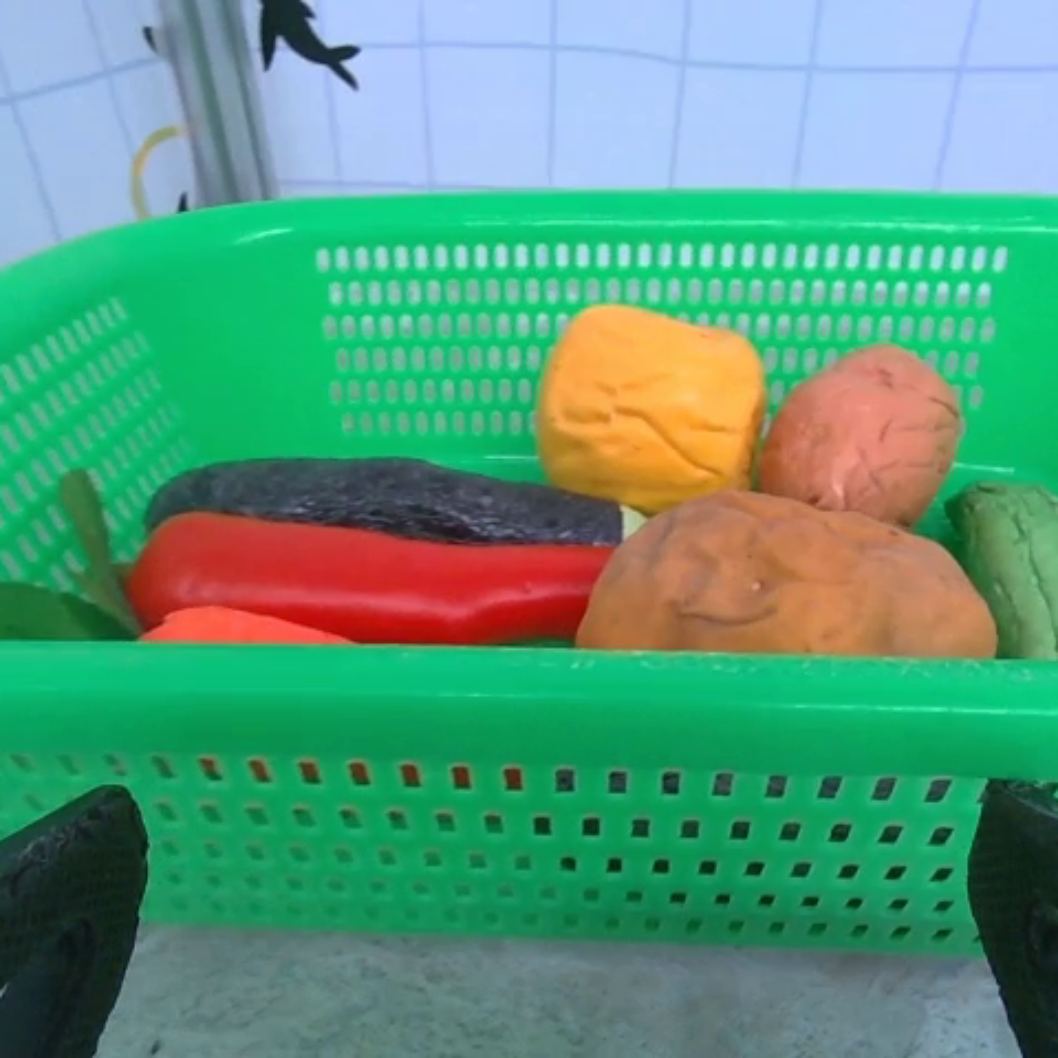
Determine the physical width of the food near (x=649, y=413). Answer in cm. -> 6.9 cm
Depth reading at the basket in cm? -> 13.8 cm
Using depth, how far is the food near (x=649, y=413) from the basket near (x=516, y=792) in cm? -> 14.6 cm
